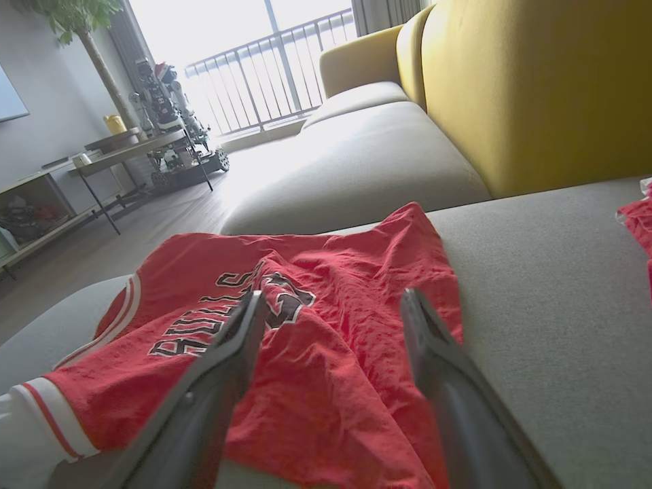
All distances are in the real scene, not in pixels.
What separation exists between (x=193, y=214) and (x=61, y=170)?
976 millimetres

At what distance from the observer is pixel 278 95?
3.43m

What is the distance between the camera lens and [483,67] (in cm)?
56.0

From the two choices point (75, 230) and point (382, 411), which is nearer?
point (382, 411)

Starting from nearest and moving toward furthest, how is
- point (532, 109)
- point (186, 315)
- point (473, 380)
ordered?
point (473, 380), point (186, 315), point (532, 109)

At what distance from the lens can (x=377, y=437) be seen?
176 mm

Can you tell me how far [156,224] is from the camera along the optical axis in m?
2.08

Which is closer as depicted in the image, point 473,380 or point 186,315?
point 473,380

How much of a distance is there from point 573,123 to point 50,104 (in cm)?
324.5

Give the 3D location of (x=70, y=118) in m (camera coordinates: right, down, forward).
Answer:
(-2.005, -0.993, 2.604)

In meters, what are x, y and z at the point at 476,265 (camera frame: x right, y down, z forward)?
(0.136, 0.019, 0.303)

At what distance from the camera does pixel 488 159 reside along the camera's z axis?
603 millimetres

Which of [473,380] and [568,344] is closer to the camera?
[473,380]

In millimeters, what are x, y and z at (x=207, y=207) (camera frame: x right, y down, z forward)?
(-728, -228, 2087)

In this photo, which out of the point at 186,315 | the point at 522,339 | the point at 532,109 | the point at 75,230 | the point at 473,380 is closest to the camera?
the point at 473,380

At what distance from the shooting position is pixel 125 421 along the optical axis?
0.24m

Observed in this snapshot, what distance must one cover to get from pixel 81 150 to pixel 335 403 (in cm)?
323.8

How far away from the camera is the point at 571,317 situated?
0.745 ft

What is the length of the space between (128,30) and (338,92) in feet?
6.99

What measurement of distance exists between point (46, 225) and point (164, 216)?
78.5 centimetres

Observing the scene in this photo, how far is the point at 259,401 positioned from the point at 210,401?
168mm

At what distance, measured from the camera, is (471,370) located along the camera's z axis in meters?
0.07

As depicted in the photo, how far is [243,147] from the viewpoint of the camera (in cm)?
350.1
